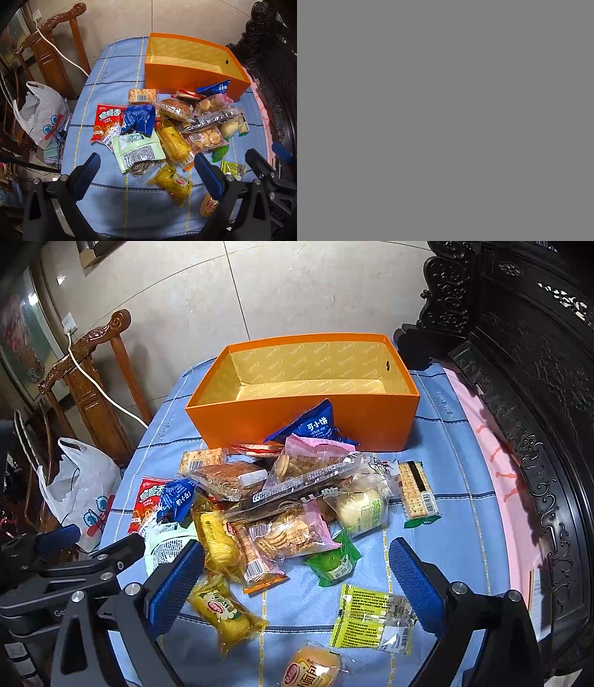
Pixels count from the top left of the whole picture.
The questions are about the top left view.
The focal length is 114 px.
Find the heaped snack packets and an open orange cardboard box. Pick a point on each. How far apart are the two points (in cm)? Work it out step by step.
Heaped snack packets: at (167, 126), depth: about 24.0 cm
Open orange cardboard box: at (187, 74), depth: about 25.6 cm
Gap across the image: about 14.2 cm
Depth gap = 25.6 - 24.0 = 1.6 cm
Distance = sqrt(gap across the image^2 + depth gap^2) = sqrt(14.2^2 + 1.6^2) = 14.3 cm
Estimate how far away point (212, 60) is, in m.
0.390
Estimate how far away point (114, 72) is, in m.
0.392
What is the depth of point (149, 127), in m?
0.239
